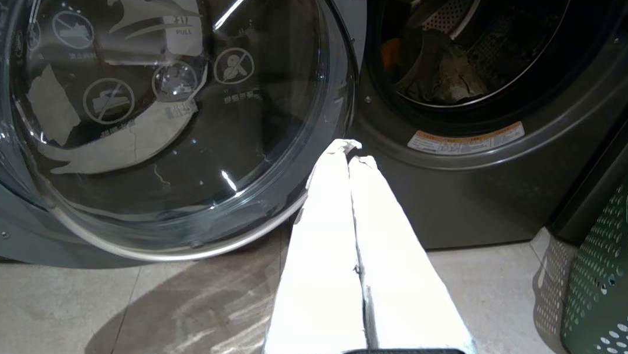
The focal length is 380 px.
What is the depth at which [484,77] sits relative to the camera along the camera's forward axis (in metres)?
0.829

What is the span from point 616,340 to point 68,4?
1061mm

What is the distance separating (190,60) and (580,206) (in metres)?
0.946

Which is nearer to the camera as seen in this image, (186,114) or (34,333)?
(186,114)

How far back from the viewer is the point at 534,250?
3.264ft

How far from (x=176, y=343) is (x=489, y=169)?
2.466ft

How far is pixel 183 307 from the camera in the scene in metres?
0.842

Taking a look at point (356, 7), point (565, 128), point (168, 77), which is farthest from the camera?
point (565, 128)

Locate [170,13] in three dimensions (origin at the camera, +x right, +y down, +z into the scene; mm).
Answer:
(-212, -239, 556)

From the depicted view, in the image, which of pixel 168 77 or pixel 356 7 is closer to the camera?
pixel 356 7

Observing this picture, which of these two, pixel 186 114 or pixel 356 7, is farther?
pixel 186 114

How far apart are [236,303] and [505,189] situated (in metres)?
0.658

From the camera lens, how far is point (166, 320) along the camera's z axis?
818 millimetres

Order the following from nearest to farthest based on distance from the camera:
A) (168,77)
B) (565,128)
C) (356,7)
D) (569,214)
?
(356,7)
(168,77)
(565,128)
(569,214)

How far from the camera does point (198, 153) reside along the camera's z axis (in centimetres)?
72.4

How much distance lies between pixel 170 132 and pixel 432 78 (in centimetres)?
55.6

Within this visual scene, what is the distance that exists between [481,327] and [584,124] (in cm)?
47.5

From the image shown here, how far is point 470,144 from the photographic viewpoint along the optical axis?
0.775 m

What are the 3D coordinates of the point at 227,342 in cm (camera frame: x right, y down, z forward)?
(-18.4, 34.8, 78.5)

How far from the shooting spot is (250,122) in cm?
70.2

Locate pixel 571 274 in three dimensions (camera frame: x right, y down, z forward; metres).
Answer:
(0.613, 0.232, 0.894)

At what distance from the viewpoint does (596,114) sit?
733 mm

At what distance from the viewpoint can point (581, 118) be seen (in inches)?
28.87
